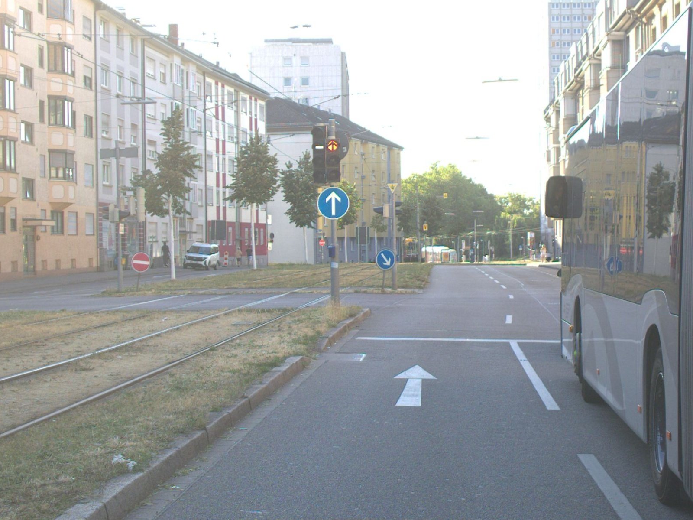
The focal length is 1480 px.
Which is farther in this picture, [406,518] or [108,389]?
[108,389]

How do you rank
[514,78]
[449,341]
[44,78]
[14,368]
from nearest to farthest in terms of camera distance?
[14,368] → [449,341] → [514,78] → [44,78]

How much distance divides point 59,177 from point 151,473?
6893cm

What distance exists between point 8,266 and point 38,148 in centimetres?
749

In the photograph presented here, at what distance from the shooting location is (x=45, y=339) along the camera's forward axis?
23.5m

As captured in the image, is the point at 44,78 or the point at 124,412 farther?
the point at 44,78

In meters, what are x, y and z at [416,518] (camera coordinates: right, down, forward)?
(0.39, 1.43, 8.30)

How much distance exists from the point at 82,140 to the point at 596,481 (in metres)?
69.8

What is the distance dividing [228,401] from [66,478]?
14.0 feet

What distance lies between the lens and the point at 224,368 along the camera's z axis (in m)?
16.9

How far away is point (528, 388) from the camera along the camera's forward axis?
52.8ft

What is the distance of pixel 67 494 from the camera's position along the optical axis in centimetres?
802

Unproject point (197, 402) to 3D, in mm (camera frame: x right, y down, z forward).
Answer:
(-1293, 1229, 12899)

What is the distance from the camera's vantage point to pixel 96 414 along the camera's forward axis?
1280 cm

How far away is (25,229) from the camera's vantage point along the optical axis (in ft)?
231

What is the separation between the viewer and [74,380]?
16432 millimetres

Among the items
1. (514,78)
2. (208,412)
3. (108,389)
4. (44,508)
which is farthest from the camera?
(514,78)

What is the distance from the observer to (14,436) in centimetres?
1139

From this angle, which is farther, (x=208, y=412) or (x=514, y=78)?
(x=514, y=78)

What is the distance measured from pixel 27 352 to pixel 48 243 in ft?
178

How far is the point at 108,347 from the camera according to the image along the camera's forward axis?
21970mm

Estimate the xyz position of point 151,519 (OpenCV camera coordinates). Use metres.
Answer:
(-1.06, 1.40, 8.06)

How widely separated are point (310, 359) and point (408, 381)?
208cm
